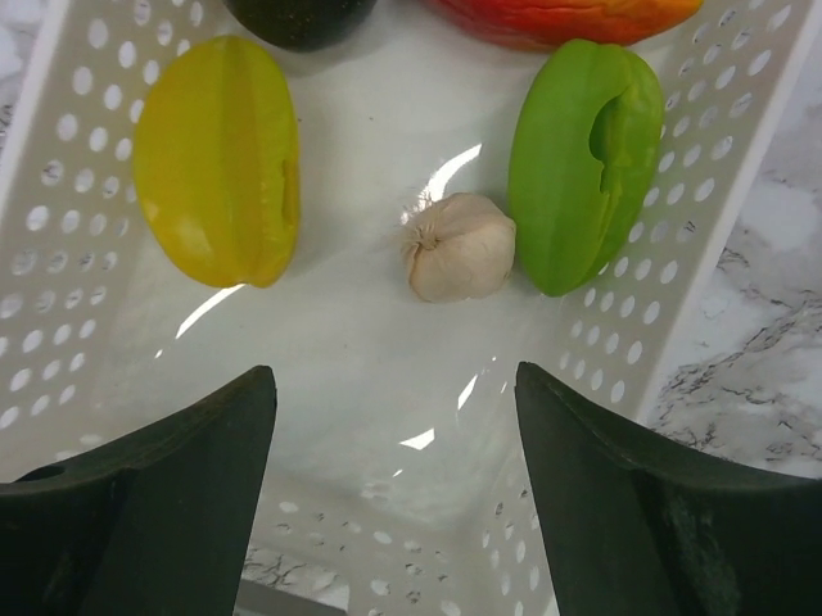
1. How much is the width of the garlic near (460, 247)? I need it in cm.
4.5 centimetres
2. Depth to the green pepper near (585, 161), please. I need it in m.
0.186 metres
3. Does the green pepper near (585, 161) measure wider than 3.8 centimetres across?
Yes
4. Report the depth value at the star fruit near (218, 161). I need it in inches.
6.9 inches
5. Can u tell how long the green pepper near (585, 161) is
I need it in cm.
9.6 centimetres
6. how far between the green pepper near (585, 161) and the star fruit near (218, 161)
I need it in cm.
13.2 centimetres
